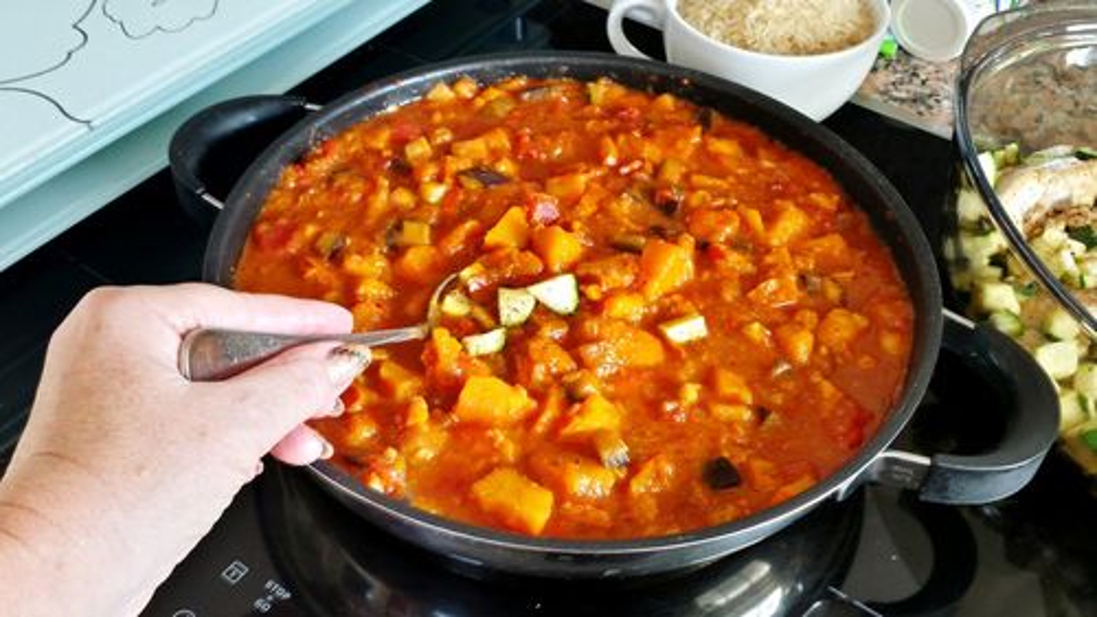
the pan handle at [1016, 431] z-depth - 68.1 centimetres
